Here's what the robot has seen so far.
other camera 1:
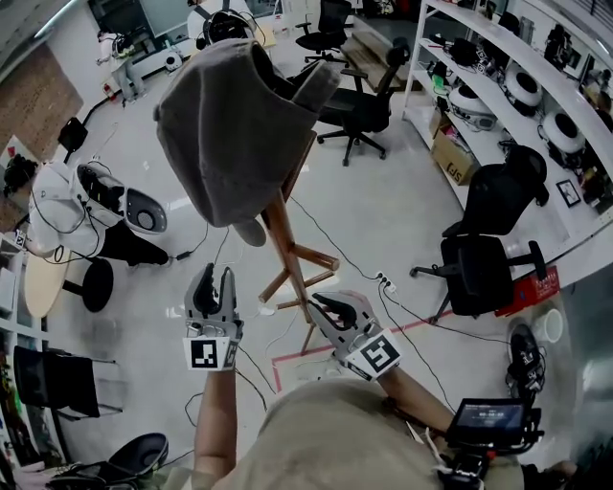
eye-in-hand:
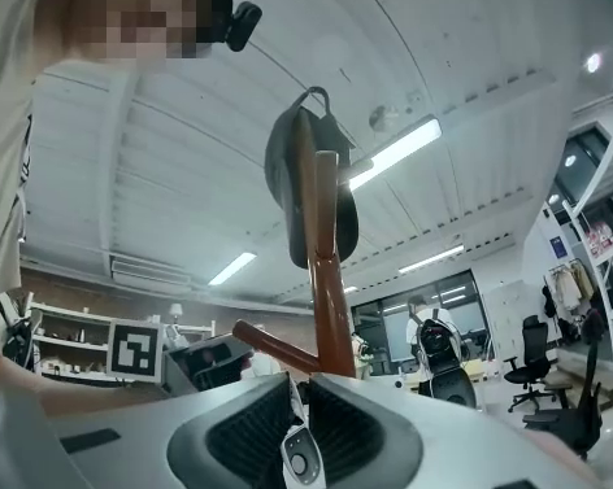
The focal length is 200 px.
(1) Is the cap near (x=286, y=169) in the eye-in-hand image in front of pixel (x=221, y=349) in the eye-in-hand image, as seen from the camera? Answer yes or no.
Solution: No
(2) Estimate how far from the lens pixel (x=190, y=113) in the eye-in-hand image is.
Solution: 1233mm.
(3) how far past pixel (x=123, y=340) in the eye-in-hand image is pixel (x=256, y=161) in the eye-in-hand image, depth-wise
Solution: Something like 1577mm.
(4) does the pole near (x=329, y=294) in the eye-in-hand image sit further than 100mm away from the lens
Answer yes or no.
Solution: Yes
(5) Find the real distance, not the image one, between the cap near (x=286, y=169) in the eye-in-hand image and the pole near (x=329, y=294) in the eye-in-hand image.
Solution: Best guess: 169mm.
